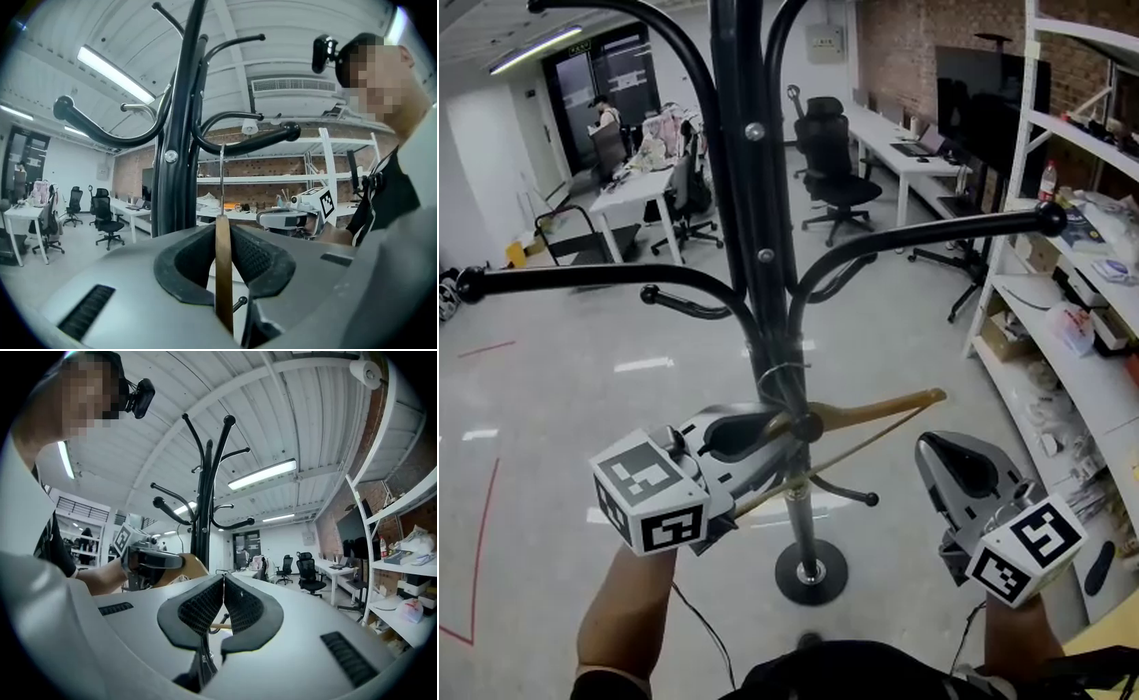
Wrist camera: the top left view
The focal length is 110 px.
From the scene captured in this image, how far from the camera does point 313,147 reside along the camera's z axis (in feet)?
3.871

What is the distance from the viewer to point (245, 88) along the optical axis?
1260 millimetres

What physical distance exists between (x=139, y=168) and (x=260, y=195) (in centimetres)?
342.1

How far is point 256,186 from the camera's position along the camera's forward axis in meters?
1.753

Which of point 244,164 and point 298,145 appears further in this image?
point 244,164

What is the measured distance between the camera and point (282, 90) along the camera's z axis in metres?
1.143

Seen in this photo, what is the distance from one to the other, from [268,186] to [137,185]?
11.401ft

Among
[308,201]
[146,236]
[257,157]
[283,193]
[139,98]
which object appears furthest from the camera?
[146,236]

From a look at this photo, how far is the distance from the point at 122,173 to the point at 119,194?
78.4 centimetres

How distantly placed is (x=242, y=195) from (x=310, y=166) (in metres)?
1.215

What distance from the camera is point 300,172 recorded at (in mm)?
1527

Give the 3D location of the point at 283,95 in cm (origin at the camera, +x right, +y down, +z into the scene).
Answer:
(95.3, -117.9, 122.9)

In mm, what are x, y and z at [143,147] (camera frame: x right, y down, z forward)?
(-2393, -861, 2961)

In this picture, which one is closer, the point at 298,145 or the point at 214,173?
the point at 298,145

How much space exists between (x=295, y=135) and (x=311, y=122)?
2.395m

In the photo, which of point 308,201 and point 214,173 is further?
point 214,173

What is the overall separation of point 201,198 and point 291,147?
4.865ft

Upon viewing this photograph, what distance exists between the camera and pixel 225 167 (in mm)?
1960

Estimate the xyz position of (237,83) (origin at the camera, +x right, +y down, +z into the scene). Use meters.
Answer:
(0.287, -1.433, 1.365)

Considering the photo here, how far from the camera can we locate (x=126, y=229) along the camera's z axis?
2331 millimetres

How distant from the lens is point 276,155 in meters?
1.633

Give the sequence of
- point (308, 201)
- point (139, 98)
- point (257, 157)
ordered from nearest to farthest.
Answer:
1. point (308, 201)
2. point (139, 98)
3. point (257, 157)

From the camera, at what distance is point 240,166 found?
188.5 centimetres
